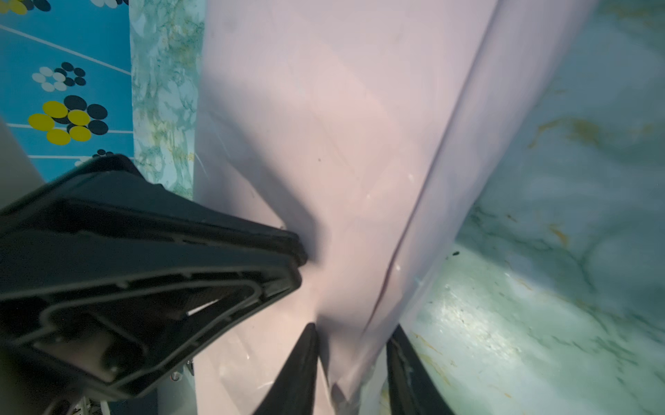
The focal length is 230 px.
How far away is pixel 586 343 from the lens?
102mm

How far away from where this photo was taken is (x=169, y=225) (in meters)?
0.079

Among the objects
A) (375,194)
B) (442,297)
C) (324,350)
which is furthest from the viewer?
(442,297)

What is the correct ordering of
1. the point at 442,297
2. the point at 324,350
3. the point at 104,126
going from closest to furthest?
the point at 324,350
the point at 442,297
the point at 104,126

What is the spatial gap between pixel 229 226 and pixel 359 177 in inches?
1.98

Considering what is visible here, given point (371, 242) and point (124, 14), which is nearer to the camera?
point (371, 242)

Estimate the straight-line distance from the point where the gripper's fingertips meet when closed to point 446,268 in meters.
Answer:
0.069

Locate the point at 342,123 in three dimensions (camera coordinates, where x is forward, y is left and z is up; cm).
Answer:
(6.4, 0.3, 2.0)

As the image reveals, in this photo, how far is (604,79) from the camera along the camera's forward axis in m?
0.091

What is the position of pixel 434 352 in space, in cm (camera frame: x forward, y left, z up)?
(14.3, -5.1, -8.8)

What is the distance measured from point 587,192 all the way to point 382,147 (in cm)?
9.9

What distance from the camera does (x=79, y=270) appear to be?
0.062 meters

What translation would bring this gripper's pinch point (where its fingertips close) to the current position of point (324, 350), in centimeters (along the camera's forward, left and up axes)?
(-0.8, 0.9, -0.2)

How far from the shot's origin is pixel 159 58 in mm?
338

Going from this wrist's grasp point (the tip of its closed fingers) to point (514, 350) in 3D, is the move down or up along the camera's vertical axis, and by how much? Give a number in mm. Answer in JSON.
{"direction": "down", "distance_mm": 21}

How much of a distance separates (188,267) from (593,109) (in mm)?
157

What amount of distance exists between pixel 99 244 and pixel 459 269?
149 millimetres

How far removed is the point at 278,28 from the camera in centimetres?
7.3

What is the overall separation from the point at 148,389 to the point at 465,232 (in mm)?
151

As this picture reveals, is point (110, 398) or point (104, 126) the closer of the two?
point (110, 398)

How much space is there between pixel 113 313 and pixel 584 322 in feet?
0.600

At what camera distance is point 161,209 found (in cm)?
8.1

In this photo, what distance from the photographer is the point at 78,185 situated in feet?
0.266

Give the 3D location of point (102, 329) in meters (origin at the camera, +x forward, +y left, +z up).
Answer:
(0.075, 0.081, -0.039)

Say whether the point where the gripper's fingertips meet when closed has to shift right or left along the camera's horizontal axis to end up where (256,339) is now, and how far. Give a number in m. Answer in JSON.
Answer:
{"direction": "left", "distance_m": 0.049}

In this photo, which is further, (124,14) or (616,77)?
(124,14)

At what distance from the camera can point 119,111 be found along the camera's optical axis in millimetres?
482
